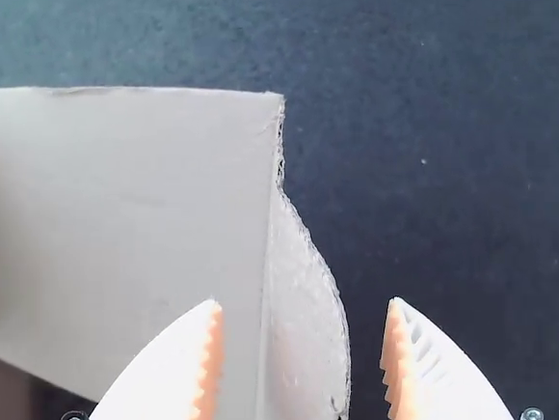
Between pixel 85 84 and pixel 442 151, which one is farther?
pixel 85 84

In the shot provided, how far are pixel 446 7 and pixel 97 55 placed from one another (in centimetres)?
23.9

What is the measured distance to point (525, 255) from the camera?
0.254 m

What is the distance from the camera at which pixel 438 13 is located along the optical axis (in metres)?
0.293

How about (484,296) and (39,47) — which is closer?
(484,296)

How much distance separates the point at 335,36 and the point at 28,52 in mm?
246

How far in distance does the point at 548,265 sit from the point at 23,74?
38.9 centimetres

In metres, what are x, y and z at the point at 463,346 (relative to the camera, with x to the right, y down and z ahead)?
(0.094, 0.070, 0.252)

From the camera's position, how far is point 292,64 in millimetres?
307

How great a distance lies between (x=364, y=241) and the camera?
0.904 ft

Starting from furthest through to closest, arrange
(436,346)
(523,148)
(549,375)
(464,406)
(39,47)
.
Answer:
(39,47) → (523,148) → (549,375) → (436,346) → (464,406)

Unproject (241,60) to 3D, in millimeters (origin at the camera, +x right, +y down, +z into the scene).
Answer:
(-24, -92, 315)

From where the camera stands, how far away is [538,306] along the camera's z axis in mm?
247

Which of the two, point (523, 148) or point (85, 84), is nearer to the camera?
point (523, 148)

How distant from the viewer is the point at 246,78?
0.311m

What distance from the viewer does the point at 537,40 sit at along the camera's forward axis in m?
0.275

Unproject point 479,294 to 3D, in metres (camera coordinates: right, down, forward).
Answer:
(0.103, 0.043, 0.256)

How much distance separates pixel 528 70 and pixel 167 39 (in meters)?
0.232

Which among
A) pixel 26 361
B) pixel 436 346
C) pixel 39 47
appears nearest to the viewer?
pixel 436 346

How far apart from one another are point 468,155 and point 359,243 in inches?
3.03

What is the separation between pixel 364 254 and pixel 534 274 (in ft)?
0.307

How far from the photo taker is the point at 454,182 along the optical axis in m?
0.271

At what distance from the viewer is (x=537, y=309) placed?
24.6 cm
